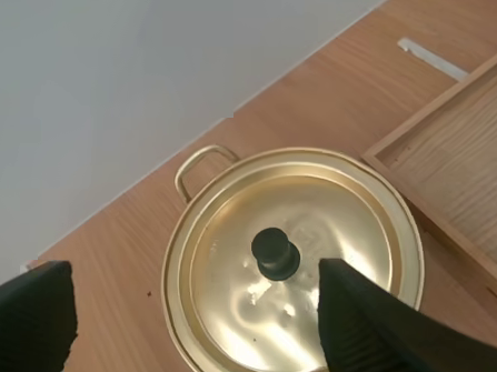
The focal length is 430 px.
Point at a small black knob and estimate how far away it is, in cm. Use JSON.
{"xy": [275, 250], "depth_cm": 25.5}
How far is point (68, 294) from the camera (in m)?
0.110
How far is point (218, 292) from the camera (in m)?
0.283
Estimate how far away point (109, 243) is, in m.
0.424
